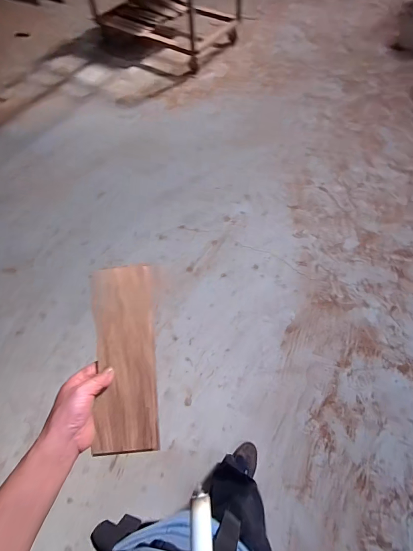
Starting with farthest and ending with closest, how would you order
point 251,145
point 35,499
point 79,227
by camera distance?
1. point 251,145
2. point 79,227
3. point 35,499

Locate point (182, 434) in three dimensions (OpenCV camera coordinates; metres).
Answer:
(-0.099, 0.655, 1.259)

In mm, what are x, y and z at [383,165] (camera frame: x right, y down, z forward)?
(1151, -711, 1977)

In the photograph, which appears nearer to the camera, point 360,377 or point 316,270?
point 360,377

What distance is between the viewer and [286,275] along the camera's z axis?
1.605 meters

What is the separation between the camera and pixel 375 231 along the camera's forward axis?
1671 millimetres

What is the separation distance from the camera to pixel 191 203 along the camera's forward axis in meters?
1.861

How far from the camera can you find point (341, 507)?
3.708 feet

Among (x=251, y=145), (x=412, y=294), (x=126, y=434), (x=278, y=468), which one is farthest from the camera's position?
(x=251, y=145)

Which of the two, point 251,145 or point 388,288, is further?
point 251,145

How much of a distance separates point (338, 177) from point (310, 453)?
156.3 centimetres

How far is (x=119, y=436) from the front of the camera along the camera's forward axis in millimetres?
442

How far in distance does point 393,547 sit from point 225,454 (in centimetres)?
64.4

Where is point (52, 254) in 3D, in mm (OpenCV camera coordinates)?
(-871, -117, 1723)

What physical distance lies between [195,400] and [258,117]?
195.2 cm

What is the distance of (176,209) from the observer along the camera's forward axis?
184.0cm

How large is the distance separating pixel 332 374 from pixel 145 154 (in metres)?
1.710

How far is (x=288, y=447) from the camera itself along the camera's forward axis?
1.225 m

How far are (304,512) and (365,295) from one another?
38.35 inches

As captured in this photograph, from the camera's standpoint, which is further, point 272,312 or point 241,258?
point 241,258

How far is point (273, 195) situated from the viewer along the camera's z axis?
75.91 inches

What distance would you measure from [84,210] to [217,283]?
92.5 cm

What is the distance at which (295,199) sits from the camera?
1903mm
